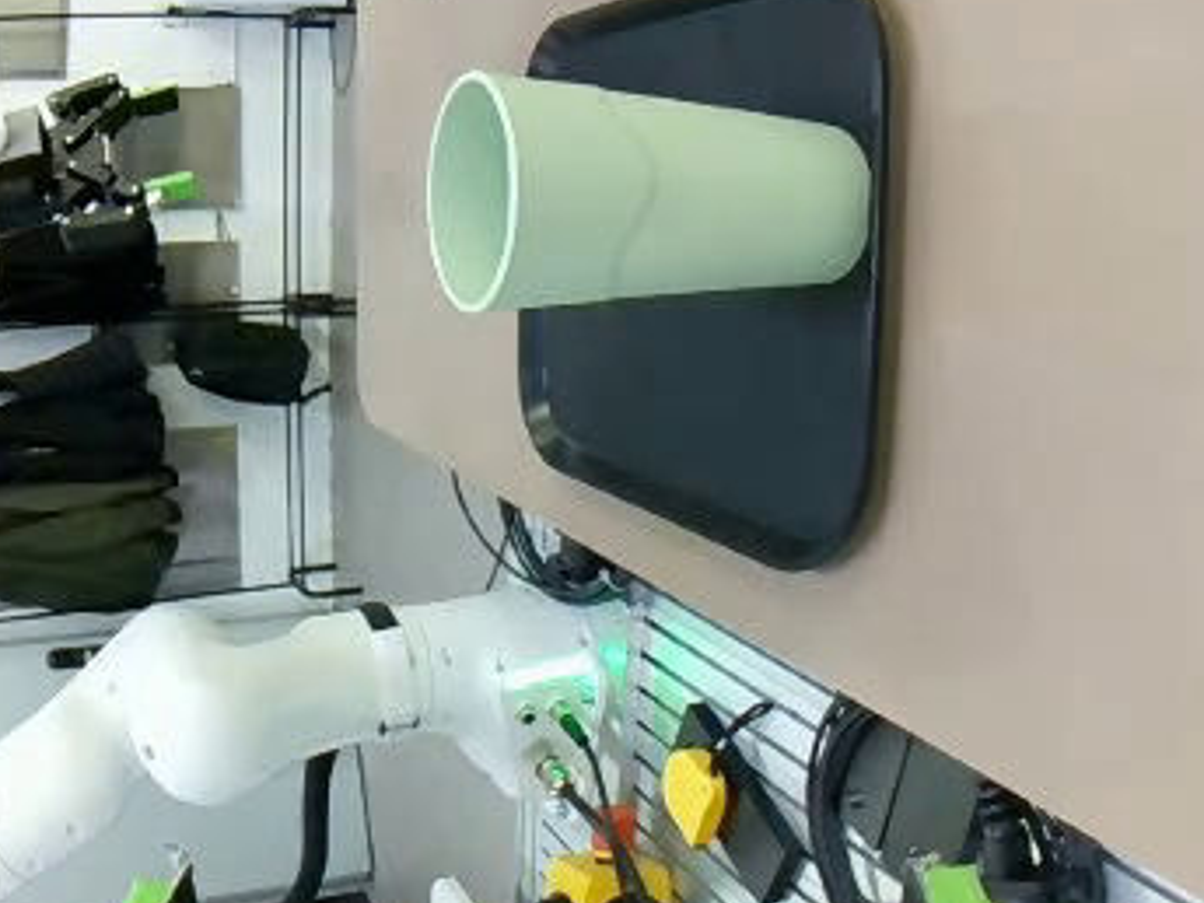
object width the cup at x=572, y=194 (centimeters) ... 7.2
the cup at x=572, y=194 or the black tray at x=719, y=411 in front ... cup
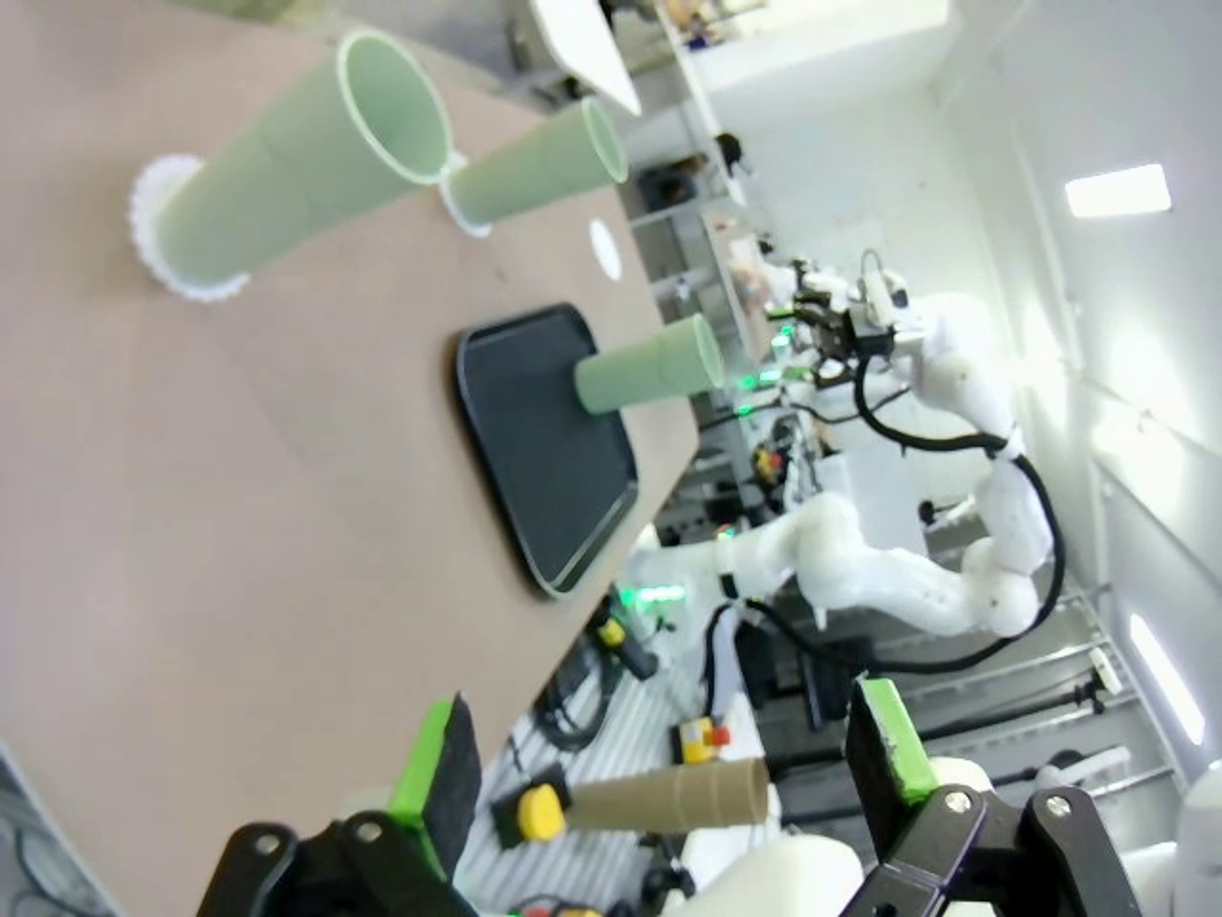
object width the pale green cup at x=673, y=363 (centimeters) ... 6.9
